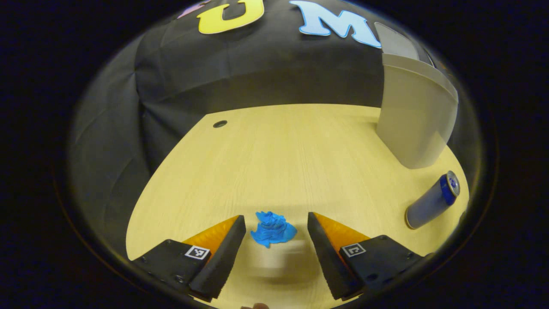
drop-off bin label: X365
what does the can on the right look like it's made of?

It looks like it's made of metal.

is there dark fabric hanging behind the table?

Yes, there is.

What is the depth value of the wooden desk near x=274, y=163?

The distance between the lens and the wooden desk near x=274, y=163 is 26.1 centimetres.

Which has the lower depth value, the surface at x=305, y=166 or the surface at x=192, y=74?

Looking at the surface at x=305, y=166 and the surface at x=192, y=74, what sits nearer the lens is the surface at x=305, y=166.

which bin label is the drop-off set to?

The drop-off bin label is X365.

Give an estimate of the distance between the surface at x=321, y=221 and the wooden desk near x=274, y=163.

A string stretched from the surface at x=321, y=221 to the wooden desk near x=274, y=163 would measure 16.3 centimetres.

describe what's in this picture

A fisheye view of a light wood table with a crumpled blue item between two gripper fingers, a can and a pale bin-like container on the right, and dark fabric with big colourful letters behind.

